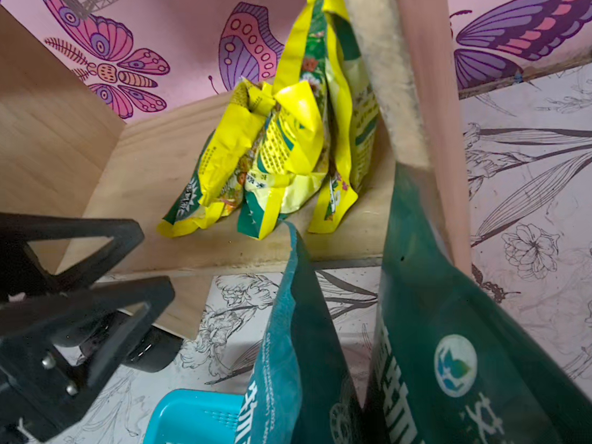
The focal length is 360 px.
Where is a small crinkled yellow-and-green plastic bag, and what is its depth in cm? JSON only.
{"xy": [212, 195], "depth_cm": 21.8}
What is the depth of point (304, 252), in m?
0.222
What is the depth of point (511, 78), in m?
0.523
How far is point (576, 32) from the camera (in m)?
0.477
